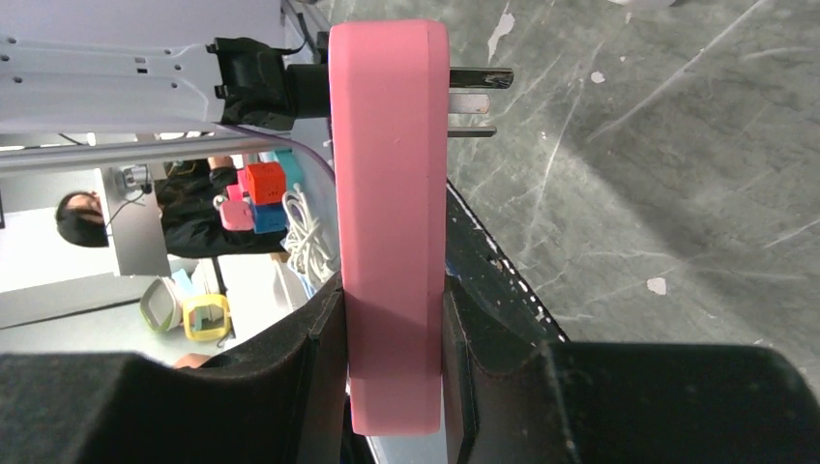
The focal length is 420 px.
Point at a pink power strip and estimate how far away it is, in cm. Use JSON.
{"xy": [391, 53], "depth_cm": 10.2}
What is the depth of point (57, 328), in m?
2.888
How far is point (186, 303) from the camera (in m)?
2.912
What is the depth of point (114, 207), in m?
0.887
